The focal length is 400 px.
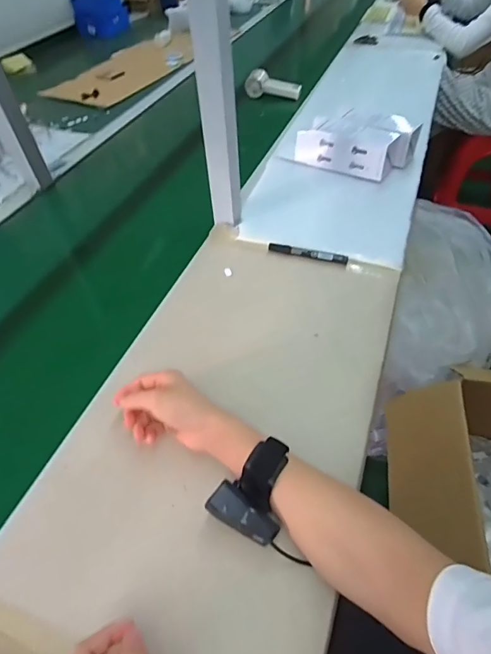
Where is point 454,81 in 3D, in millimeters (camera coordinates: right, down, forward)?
(784, -924, 1440)

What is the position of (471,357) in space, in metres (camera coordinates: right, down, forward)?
(0.580, 0.078, 1.008)

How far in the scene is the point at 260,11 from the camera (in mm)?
1662

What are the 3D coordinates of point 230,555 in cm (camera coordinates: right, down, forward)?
(-1.4, 22.6, 39.9)

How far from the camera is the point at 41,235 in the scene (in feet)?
2.863

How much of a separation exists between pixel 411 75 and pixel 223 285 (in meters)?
0.912

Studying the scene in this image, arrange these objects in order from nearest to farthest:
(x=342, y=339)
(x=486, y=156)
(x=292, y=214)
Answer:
(x=342, y=339) < (x=292, y=214) < (x=486, y=156)

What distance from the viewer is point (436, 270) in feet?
3.561

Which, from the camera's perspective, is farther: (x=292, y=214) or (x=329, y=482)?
(x=292, y=214)

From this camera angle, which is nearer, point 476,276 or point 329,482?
point 329,482

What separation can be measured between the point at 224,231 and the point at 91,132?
58.4cm

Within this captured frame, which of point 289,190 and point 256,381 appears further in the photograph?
point 289,190

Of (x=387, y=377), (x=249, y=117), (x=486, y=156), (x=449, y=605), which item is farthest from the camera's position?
(x=486, y=156)

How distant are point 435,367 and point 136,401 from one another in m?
0.765

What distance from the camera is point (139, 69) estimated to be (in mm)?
1234

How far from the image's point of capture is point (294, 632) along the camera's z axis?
1.183ft

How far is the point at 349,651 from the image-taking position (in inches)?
18.42

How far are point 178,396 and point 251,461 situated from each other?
0.103 m

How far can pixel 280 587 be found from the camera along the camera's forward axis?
1.244 ft

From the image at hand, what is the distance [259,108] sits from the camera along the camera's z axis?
111.6 centimetres

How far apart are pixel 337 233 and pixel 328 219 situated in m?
0.039

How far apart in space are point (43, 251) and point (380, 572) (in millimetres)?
867

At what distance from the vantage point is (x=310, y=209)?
781 mm
